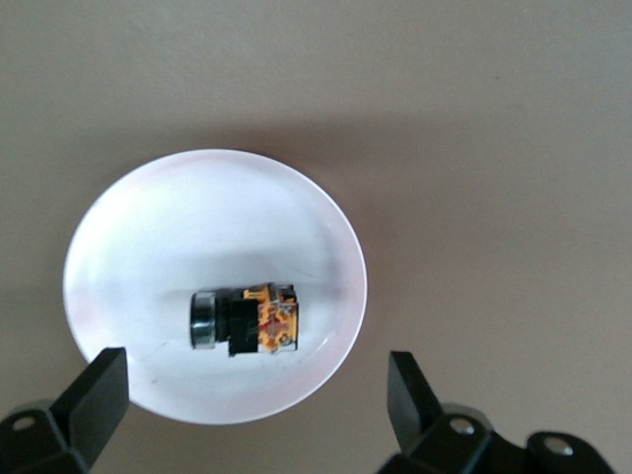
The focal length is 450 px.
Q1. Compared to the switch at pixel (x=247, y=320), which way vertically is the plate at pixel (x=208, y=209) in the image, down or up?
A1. Up.

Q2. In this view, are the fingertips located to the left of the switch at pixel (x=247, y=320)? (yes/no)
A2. No.

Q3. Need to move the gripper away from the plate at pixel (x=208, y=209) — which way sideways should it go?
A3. Right.

